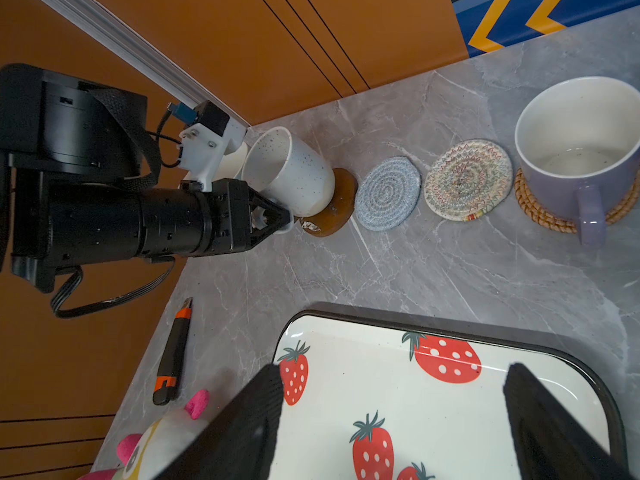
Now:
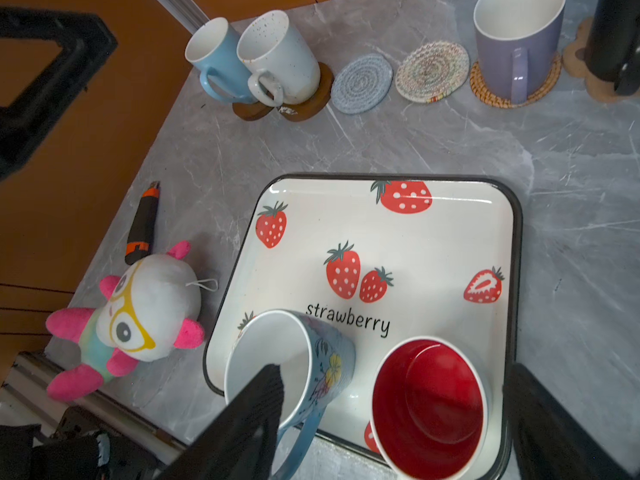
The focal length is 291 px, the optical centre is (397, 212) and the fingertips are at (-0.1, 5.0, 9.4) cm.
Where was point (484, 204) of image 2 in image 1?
[558, 389]
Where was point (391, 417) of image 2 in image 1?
out of view
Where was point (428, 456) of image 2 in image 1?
out of view
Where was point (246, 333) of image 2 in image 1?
out of view
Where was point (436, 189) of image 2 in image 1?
[485, 353]
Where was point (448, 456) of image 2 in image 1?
out of view
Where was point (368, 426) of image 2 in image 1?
out of view
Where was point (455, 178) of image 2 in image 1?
[511, 342]
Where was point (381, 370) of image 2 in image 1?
out of view
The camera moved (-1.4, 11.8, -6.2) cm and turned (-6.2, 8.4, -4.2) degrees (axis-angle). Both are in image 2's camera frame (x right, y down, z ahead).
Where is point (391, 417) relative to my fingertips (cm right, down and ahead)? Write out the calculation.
Same point in image 1: out of view, so can't triangulate
Estimated depth ~ 23.5 cm
Right of the camera ~ -0.4 cm
Down from the camera ~ 15.5 cm
From the fingertips = (right, down, depth) - fingertips = (-0.4, 15.5, 23.5) - (-0.1, 5.0, 9.4) = (-0.3, 10.5, 14.1) cm
Would the fingertips close on that exact spot? no
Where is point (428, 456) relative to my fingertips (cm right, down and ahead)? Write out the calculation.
Same point in image 1: out of view, so can't triangulate
Estimated depth ~ 22.2 cm
Right of the camera ~ 2.4 cm
Down from the camera ~ 17.5 cm
From the fingertips = (right, down, depth) - fingertips = (2.4, 17.5, 22.2) - (-0.1, 5.0, 9.4) = (2.5, 12.5, 12.8) cm
Would the fingertips close on that exact spot? no
